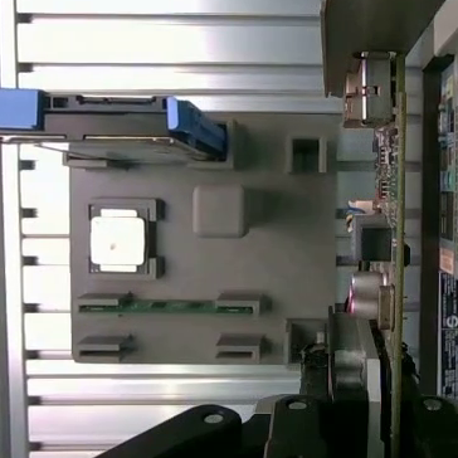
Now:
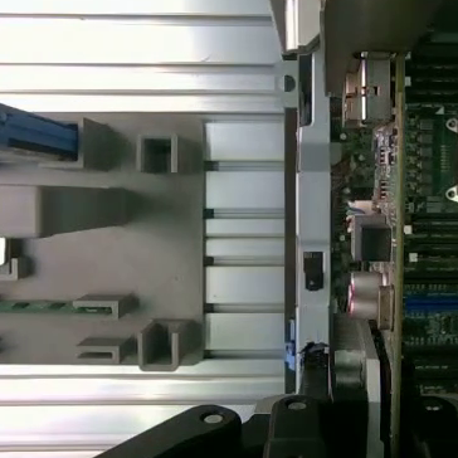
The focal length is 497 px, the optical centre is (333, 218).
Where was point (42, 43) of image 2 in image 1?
[176, 44]
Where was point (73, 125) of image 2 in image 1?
[222, 125]
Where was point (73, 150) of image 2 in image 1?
[222, 150]
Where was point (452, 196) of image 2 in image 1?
out of view
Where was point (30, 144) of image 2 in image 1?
[203, 144]
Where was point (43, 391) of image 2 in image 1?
[173, 390]
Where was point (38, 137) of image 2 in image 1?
[208, 138]
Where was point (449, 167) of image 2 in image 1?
out of view
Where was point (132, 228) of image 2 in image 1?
[266, 228]
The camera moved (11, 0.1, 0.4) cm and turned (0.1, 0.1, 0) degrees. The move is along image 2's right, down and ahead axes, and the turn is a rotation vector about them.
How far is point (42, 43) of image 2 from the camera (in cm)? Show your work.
Match in image 1: (176, 44)
Lens distortion: too large to triangulate
Depth ≈ 40.4 cm
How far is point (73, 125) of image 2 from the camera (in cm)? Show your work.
Match in image 1: (222, 125)
Lens distortion: small
Without the rotation = (222, 125) rotated by (-0.1, -0.1, 0) degrees = (221, 126)
Parallax in x = 221 - 73 = 148 px
Pixels from centre = 221 - 333 = -112 px
Depth = (focal length * move right - pixels from centre * move ahead) / parallax = (497 * 11 - (-112) * 0.4) / 148 = (5467 - (-44.8)) / 148 = 5511.8 / 148 = 37.2 cm
